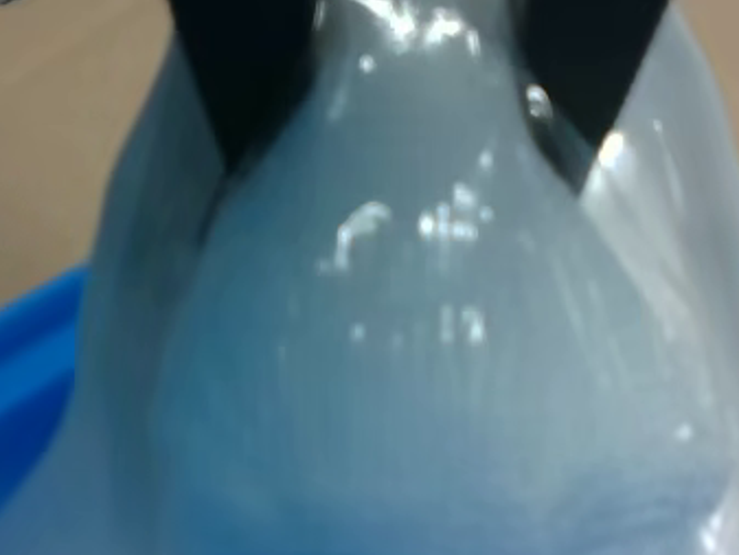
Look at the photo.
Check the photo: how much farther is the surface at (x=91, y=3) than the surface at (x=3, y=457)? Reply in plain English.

Roughly 10.3 inches farther from the camera.

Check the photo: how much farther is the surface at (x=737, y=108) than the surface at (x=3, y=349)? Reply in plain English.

Roughly 10.0 inches farther from the camera.

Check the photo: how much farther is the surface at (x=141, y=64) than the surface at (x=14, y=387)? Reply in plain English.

Roughly 9.8 inches farther from the camera.

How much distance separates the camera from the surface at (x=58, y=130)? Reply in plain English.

16.0 inches or so.

